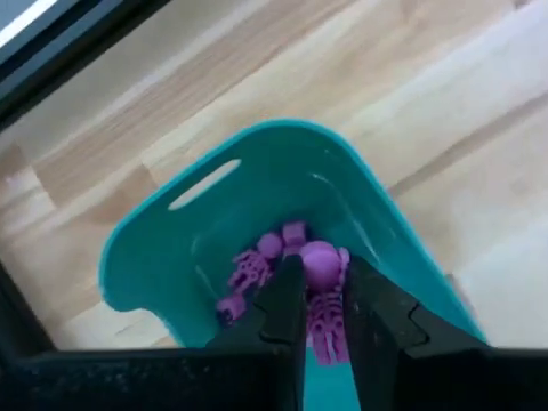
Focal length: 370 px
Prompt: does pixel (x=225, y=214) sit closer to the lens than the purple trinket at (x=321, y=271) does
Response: No

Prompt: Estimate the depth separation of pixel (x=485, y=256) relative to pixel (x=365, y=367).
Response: 8.7 centimeters

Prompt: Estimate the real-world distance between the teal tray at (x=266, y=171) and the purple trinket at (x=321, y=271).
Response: 7.6 centimeters

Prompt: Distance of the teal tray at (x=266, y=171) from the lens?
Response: 16.7 centimeters

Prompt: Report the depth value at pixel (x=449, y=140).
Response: 16.6 centimeters

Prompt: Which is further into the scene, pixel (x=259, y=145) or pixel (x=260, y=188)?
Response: Pixel (x=260, y=188)

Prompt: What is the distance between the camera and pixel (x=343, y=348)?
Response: 11.3 centimeters

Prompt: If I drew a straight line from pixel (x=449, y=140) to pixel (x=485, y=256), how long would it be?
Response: 5.6 centimeters

